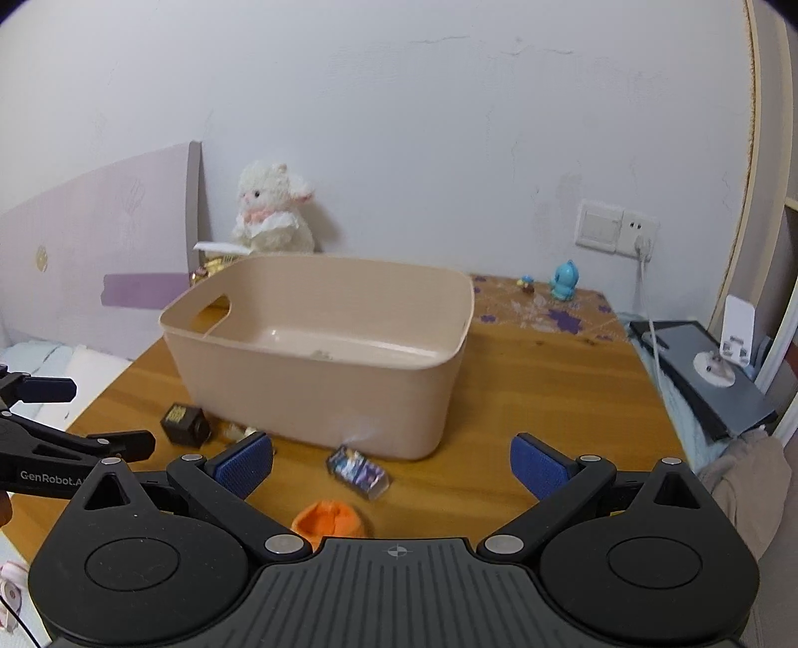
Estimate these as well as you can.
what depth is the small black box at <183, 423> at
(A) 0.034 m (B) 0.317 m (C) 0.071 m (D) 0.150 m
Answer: B
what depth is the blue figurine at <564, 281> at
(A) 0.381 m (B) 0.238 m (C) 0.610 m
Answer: C
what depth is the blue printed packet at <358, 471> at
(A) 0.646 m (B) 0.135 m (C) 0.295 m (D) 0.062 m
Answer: C
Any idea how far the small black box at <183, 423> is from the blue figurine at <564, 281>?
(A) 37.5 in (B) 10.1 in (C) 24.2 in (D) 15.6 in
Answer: C
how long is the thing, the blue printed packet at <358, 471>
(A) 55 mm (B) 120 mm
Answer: A
